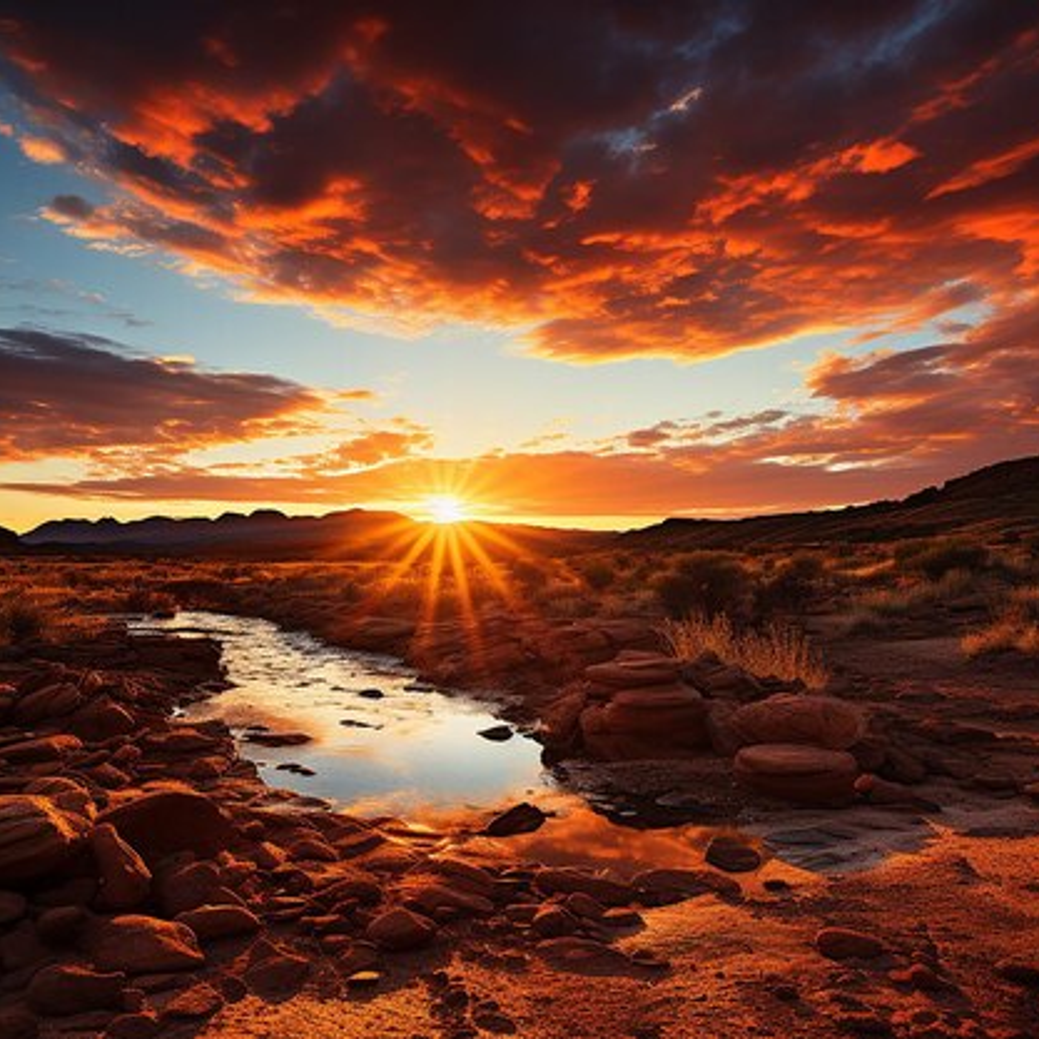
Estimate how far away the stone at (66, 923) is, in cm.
535.5
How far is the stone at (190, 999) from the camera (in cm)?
474.4
